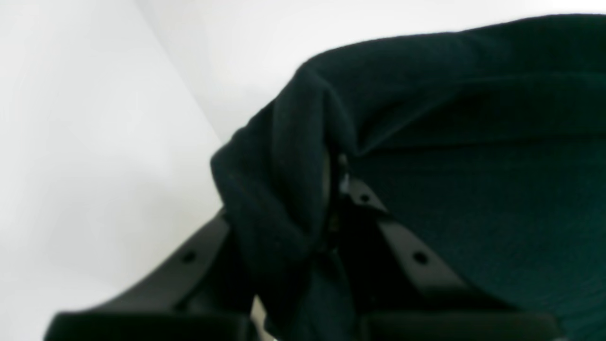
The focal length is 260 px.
Depth to pixel <11, 221>, please. Reply in plain English.

The distance between the lens and pixel <11, 221> is 31.5 cm.

In this picture, how far from the camera is pixel <467, 16>? Reply in plain English.

The depth at pixel <467, 16> is 48.4 cm.

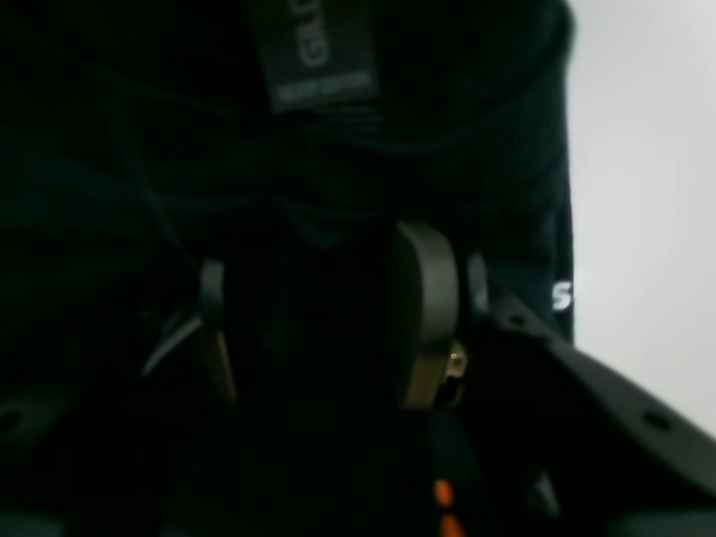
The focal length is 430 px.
Depth to pixel <193, 201>, please. Reply in plain English.

The distance between the lens and pixel <193, 201> is 10.1 cm.

In this picture, how far from the camera is pixel <426, 331>? Reply in plain English.

The depth at pixel <426, 331> is 8.5 cm.

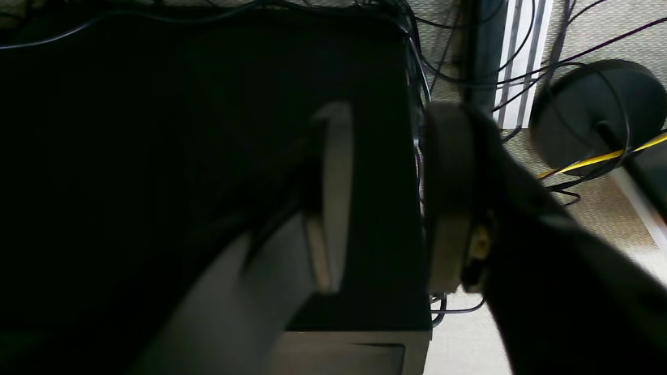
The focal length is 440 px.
Depth to the dark box near <138, 161>, please. Reply in plain English.

The distance between the lens and the dark box near <138, 161> is 36.1 cm.

In this picture, how far from the camera is pixel <288, 117>? Reply in plain English.

The depth at pixel <288, 117> is 39.0 cm.

